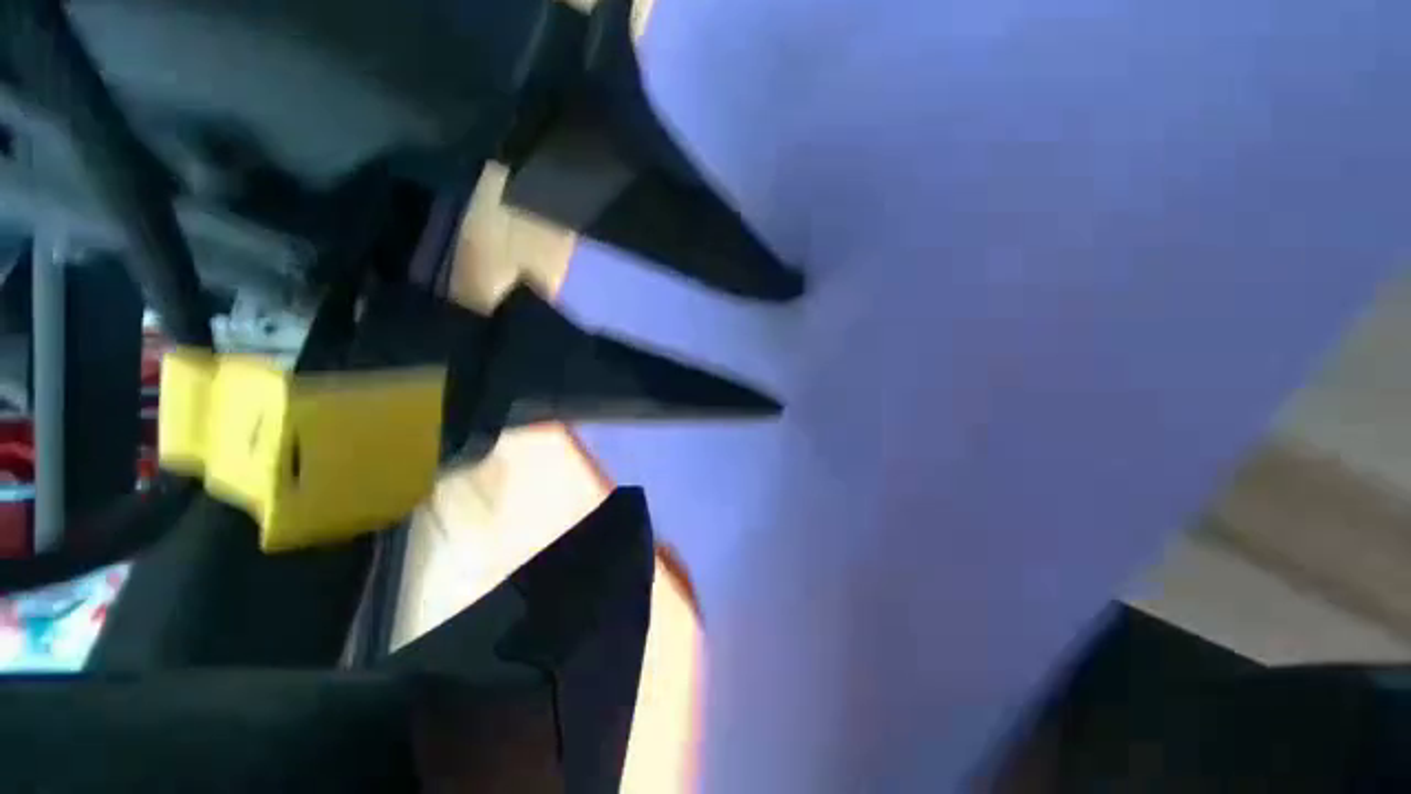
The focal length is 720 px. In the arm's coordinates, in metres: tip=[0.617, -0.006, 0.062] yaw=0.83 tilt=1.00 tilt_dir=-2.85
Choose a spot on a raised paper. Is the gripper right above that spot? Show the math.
Raised paper: pixel (1015, 442)
Where the gripper would land: (974, 507)
Offset right in the picture ≈ 0.010 m
Offset up in the picture ≈ 0.013 m
Picture right, in the arm's axes = (cos(yaw), sin(yaw)) = (cos(0.83), sin(0.83)) = (0.675, 0.738)
Picture up, in the arm's axes = (-sin(yaw), cos(yaw)) = (-0.738, 0.675)
Move = offset right × picture right + offset up × picture up = 0.010 × (0.675, 0.738) + 0.013 × (-0.738, 0.675) = (-0.003, 0.016) m
Target = tip + move = (0.617, -0.006) + (-0.003, 0.016) = (0.614, 0.010) m
Length of the move = √((-0.003)² + 0.016²) = 0.016 m
Lined up (within 0.02 m)? 0.016 < 0.02, so yes
